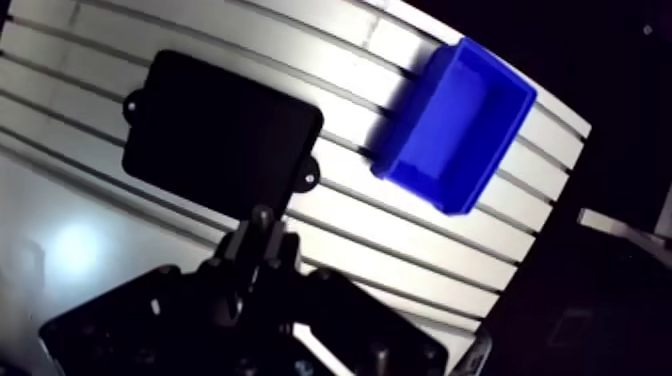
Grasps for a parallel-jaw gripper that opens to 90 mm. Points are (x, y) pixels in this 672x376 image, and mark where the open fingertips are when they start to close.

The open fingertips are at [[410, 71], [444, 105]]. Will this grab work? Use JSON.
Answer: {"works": true}

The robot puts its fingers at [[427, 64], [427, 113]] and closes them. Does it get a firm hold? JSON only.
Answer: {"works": false, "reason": "slips"}

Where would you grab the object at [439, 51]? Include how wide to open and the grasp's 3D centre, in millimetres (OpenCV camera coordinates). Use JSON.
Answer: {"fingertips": [[403, 86], [435, 119]], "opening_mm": 48, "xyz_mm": [89, -96, 373]}

